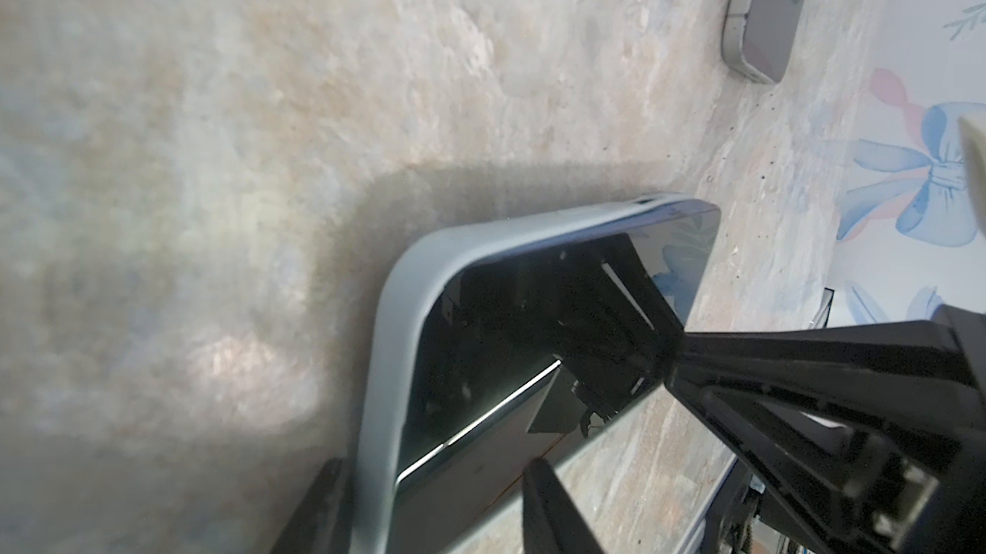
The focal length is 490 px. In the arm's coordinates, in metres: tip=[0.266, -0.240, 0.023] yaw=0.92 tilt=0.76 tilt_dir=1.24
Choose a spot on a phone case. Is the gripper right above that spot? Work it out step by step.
Phone case: pixel (379, 365)
Where the gripper would land: (424, 481)
Error right in the image ~ -0.007 m
Error up in the image ~ 0.025 m
Image right, in the arm's axes = (cos(yaw), sin(yaw)) = (cos(0.92), sin(0.92)) = (0.606, 0.796)
Image up, in the arm's axes = (-sin(yaw), cos(yaw)) = (-0.796, 0.606)
Move = error right * image right + error up * image up = -0.007 * (0.606, 0.796) + 0.025 * (-0.796, 0.606) = (-0.024, 0.010) m
Goal = tip + move = (0.266, -0.240) + (-0.024, 0.010) = (0.242, -0.230) m
Distance to move = sqrt((-0.024)**2 + 0.010**2) = 0.026 m
Lined up (within 0.02 m)? 0.026 >= 0.02, so no
